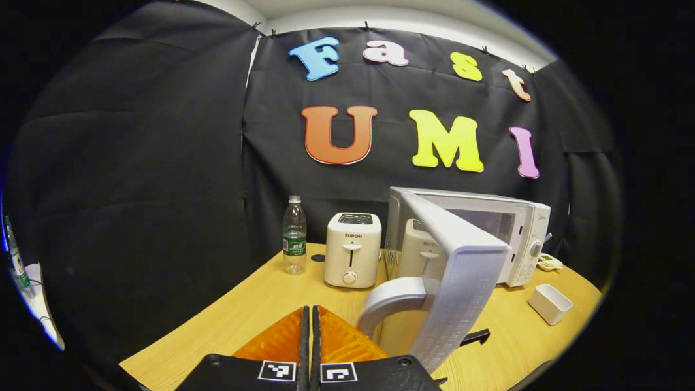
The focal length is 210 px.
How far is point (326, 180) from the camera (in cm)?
78.9
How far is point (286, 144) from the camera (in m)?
0.78
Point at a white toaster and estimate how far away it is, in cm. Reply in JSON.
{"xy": [352, 242], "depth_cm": 41.3}
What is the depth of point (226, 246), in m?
0.76
